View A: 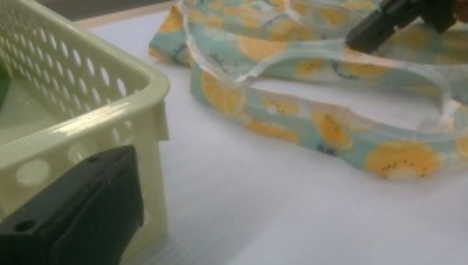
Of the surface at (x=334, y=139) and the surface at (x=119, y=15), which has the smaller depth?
Going with the surface at (x=334, y=139).

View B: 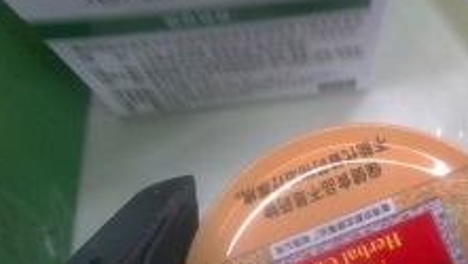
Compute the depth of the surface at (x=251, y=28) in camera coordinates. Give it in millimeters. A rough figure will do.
That's 105 mm.

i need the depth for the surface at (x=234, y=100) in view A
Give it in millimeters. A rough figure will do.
Maybe 254 mm.

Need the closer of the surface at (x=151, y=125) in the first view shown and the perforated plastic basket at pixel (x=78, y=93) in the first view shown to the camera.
The surface at (x=151, y=125) in the first view shown is closer.

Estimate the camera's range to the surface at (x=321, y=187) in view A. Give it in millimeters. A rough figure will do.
Around 206 mm.

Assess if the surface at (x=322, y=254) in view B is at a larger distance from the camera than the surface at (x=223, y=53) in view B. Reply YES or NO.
NO

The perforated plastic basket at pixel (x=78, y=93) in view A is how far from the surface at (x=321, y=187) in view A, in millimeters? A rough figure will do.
Roughly 147 mm.

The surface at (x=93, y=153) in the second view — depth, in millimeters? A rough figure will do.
Approximately 142 mm.

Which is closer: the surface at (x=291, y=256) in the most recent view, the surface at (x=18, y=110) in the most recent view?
The surface at (x=291, y=256) in the most recent view.

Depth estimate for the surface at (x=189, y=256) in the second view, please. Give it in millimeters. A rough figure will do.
77 mm from the camera.

